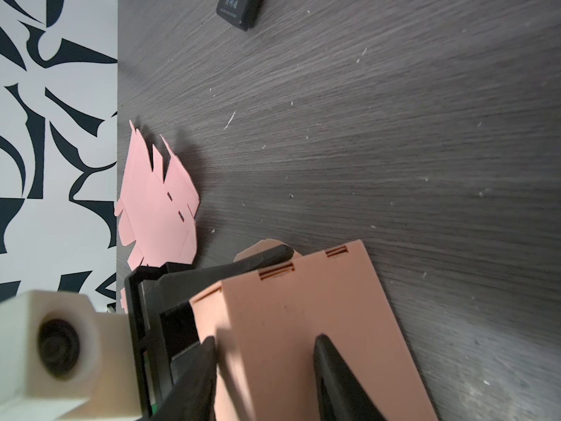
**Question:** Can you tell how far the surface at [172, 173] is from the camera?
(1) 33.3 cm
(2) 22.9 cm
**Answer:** (1) 33.3 cm

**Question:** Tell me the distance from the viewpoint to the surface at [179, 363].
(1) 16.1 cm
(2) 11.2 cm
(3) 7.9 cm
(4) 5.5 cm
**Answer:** (2) 11.2 cm

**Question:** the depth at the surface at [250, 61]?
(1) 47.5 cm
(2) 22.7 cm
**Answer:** (2) 22.7 cm

